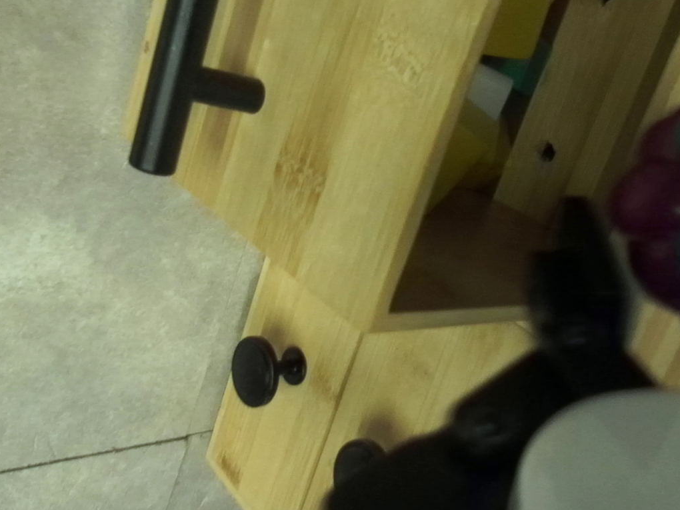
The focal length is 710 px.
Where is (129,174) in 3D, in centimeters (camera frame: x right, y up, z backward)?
(-8.3, 3.2, -29.2)

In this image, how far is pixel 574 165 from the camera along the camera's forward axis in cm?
32.4

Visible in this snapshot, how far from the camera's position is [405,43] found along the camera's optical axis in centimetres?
16.5

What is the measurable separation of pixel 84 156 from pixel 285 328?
0.377 ft

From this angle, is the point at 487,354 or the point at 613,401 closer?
the point at 613,401

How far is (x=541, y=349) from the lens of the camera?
11.2cm

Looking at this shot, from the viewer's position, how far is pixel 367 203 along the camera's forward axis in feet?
0.572

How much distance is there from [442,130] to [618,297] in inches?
2.40

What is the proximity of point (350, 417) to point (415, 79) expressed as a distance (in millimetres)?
175

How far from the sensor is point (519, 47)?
0.891 feet

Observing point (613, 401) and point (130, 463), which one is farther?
point (130, 463)

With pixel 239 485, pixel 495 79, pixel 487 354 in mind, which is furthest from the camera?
pixel 239 485

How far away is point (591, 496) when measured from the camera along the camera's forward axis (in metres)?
0.070

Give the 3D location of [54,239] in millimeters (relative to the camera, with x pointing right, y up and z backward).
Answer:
(-109, 6, -286)

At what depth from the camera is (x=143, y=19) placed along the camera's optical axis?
26.5cm

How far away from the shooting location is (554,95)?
33.1 cm

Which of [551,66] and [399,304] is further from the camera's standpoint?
[551,66]

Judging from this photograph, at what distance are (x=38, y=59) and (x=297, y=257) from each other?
12.7 cm

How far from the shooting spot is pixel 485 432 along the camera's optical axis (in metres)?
0.101

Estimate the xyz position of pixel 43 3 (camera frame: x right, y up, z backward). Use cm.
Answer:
(-9.8, 8.4, -24.4)

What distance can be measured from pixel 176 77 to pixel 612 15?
0.705 ft

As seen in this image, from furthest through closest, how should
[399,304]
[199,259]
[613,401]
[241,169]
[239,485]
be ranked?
[239,485] → [199,259] → [241,169] → [399,304] → [613,401]

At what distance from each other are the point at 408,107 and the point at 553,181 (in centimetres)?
18.9
